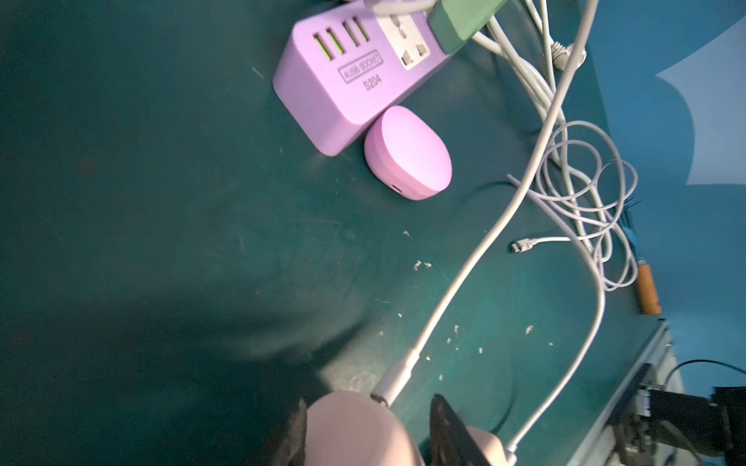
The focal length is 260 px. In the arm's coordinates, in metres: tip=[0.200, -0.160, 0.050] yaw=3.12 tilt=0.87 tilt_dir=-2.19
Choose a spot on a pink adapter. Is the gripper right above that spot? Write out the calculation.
Pink adapter: pixel (356, 428)
Spot straight below the gripper: (368, 401)
Offset right in the picture ~ -0.007 m
Offset up in the picture ~ -0.005 m
Picture right, in the arm's axes = (cos(yaw), sin(yaw)) = (cos(3.12), sin(3.12)) = (-1.000, 0.022)
Picture up, in the arm's axes = (-sin(yaw), cos(yaw)) = (-0.022, -1.000)
Move = offset right * picture right + offset up * picture up = -0.007 * (-1.000, 0.022) + (-0.005) * (-0.022, -1.000) = (0.007, 0.005) m
Target = tip + move = (0.200, -0.160) + (0.007, 0.005) = (0.207, -0.155) m
Distance to move = sqrt(0.007**2 + 0.005**2) = 0.009 m
Lined up (within 0.02 m)? 0.009 < 0.02, so yes
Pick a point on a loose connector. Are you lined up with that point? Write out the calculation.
Loose connector: pixel (520, 245)
Spot straight below the gripper: (368, 401)
Offset right in the picture ~ 0.195 m
Offset up in the picture ~ 0.088 m
Picture right, in the arm's axes = (cos(yaw), sin(yaw)) = (cos(3.12), sin(3.12)) = (-1.000, 0.022)
Picture up, in the arm's axes = (-sin(yaw), cos(yaw)) = (-0.022, -1.000)
Move = offset right * picture right + offset up * picture up = 0.195 * (-1.000, 0.022) + 0.088 * (-0.022, -1.000) = (-0.197, -0.084) m
Target = tip + move = (0.200, -0.160) + (-0.197, -0.084) = (0.003, -0.244) m
Distance to move = sqrt((-0.197)**2 + (-0.084)**2) = 0.214 m
Lined up (within 0.02 m)? 0.214 >= 0.02, so no
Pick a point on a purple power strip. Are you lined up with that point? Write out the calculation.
Purple power strip: pixel (342, 89)
Spot straight below the gripper: (368, 401)
Offset right in the picture ~ -0.010 m
Offset up in the picture ~ 0.124 m
Picture right, in the arm's axes = (cos(yaw), sin(yaw)) = (cos(3.12), sin(3.12)) = (-1.000, 0.022)
Picture up, in the arm's axes = (-sin(yaw), cos(yaw)) = (-0.022, -1.000)
Move = offset right * picture right + offset up * picture up = -0.010 * (-1.000, 0.022) + 0.124 * (-0.022, -1.000) = (0.007, -0.124) m
Target = tip + move = (0.200, -0.160) + (0.007, -0.124) = (0.207, -0.284) m
Distance to move = sqrt(0.007**2 + (-0.124)**2) = 0.124 m
Lined up (within 0.02 m)? 0.124 >= 0.02, so no
